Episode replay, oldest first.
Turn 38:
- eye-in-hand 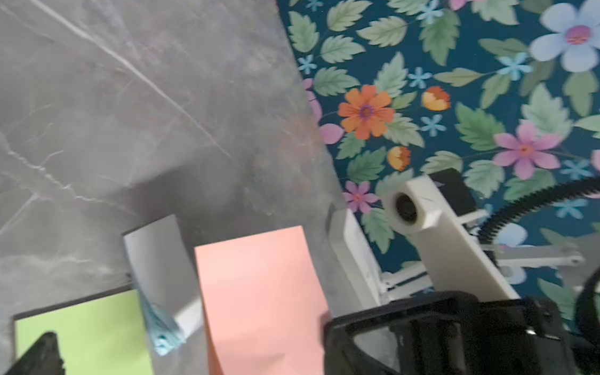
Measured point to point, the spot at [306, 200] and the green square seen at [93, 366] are 34.7 centimetres apart.
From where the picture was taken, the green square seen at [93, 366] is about 17.8 centimetres away.
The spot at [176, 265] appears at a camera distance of 25.0 centimetres.
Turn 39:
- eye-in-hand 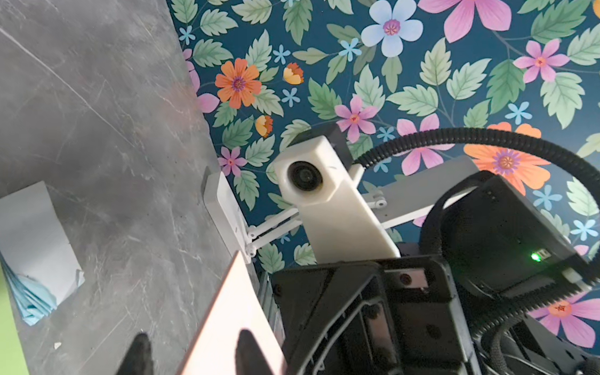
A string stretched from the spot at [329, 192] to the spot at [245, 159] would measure 52.4 centimetres.
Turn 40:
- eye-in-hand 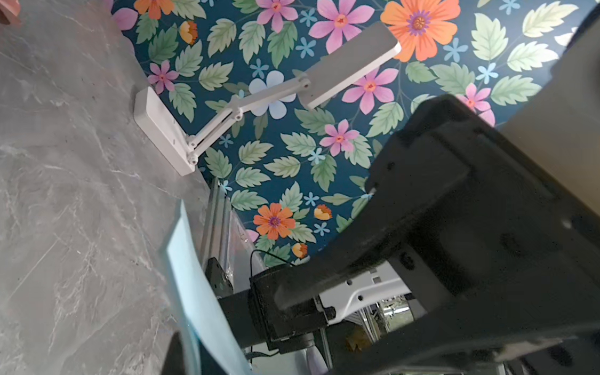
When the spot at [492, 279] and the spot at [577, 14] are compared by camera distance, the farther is the spot at [577, 14].
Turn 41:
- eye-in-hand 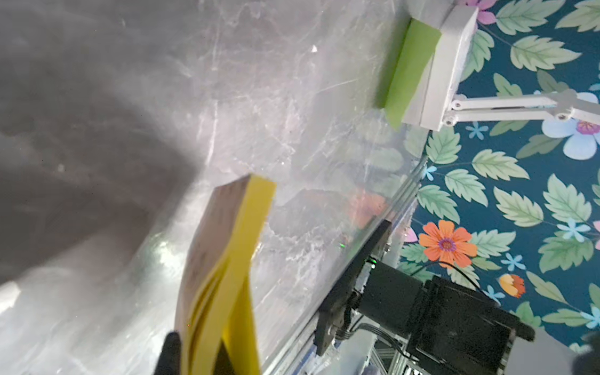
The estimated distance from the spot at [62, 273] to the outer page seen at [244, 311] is 5.6 centimetres.
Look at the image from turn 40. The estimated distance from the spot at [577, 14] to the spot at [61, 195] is 80.4 centimetres.
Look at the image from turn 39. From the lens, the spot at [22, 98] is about 21.3 centimetres away.
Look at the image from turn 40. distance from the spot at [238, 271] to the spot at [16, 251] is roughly 46.1 centimetres
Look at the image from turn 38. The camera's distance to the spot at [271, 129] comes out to 46.1 centimetres.
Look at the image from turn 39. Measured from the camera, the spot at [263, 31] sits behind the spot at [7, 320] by 46.3 centimetres.
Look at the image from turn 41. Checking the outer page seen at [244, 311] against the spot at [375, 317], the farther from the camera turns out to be the spot at [375, 317].
